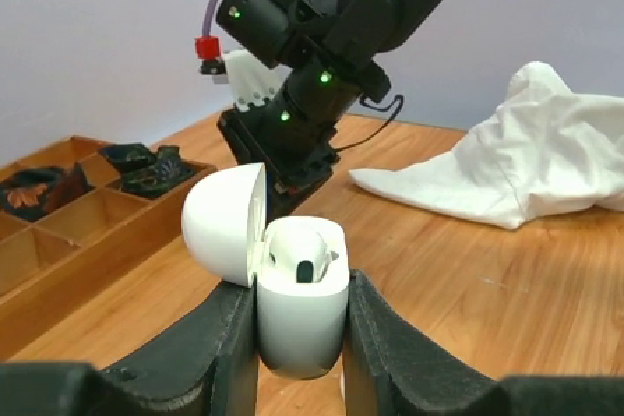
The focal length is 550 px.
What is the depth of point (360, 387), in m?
0.088
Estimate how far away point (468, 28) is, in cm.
75.7
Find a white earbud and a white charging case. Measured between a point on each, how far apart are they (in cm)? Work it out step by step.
White earbud: pixel (300, 253), depth ≈ 12.7 cm
White charging case: pixel (226, 232), depth ≈ 11.5 cm
Difference in the image plane ≈ 1.6 cm
Depth difference = 12.7 - 11.5 = 1.2 cm
Total distance = sqrt(difference in the image plane^2 + depth difference^2) = sqrt(1.6^2 + 1.2^2) = 2.0 cm
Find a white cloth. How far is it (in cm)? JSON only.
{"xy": [557, 151], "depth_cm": 53.7}
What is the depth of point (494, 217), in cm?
51.9
